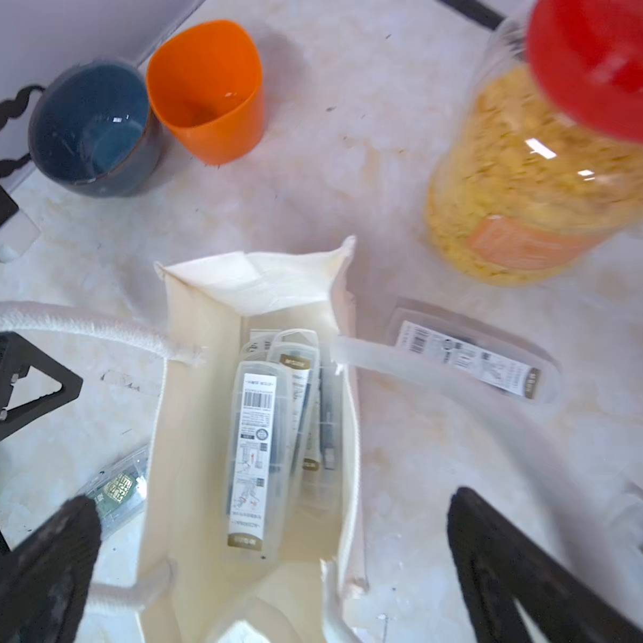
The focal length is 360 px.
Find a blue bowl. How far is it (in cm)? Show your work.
Position in the image: (95, 130)
Edge pixels: (94, 61), (94, 196)
Apparent span = 196 - 61 = 135 px
Actual span ≈ 14.6 cm
Distance = focal length * actual span / apparent span = 360 * 14.6 / 135 = 38.9 cm
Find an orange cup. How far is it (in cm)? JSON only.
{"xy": [206, 90], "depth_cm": 41.1}
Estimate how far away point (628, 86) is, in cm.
15.1
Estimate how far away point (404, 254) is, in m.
0.351
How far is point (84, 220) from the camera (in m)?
0.422
